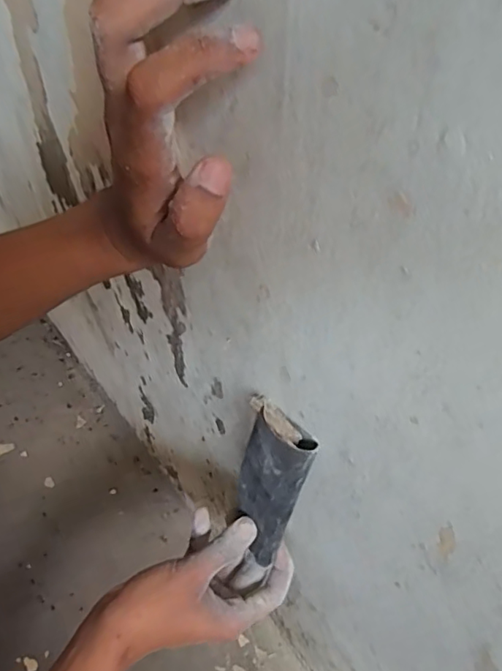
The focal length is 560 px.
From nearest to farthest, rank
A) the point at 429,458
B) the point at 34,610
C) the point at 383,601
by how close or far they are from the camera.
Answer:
1. the point at 429,458
2. the point at 383,601
3. the point at 34,610

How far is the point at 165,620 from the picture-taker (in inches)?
14.12

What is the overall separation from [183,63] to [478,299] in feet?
0.42

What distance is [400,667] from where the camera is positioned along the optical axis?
0.38 m

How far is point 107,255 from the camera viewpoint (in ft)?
1.05

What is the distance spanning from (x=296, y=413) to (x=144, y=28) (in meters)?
0.21

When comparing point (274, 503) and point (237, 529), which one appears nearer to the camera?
point (274, 503)

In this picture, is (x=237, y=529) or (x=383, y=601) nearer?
(x=383, y=601)

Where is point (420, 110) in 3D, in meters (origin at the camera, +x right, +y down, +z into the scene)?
(0.051, -0.068, 0.186)

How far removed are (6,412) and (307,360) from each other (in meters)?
0.61

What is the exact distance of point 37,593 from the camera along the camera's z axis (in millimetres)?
613

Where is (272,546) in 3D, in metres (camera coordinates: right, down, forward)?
(0.016, 0.152, 0.391)

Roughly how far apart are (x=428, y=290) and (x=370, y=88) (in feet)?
0.23

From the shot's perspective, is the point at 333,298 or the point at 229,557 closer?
the point at 333,298

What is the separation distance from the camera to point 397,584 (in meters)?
0.33

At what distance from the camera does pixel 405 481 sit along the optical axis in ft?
0.92

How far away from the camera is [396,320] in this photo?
0.773 feet

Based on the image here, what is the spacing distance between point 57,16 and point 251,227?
20.9cm

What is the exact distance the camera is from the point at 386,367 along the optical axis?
0.26m

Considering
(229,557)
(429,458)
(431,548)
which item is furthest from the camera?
(229,557)

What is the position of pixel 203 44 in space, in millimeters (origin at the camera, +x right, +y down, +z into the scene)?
(-17, -97, 202)

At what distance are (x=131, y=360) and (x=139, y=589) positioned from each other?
282mm

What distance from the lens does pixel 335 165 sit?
0.23m
